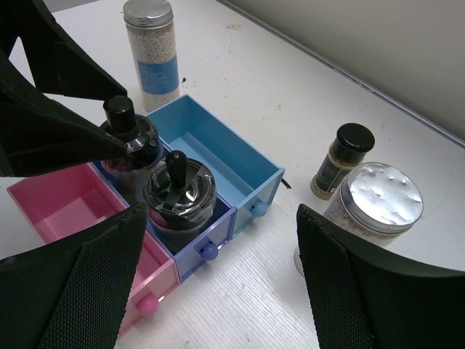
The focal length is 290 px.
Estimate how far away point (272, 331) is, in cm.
28.4
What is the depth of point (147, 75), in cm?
38.6
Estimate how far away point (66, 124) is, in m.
0.190
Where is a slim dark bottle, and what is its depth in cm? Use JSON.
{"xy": [341, 160], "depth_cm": 31.8}
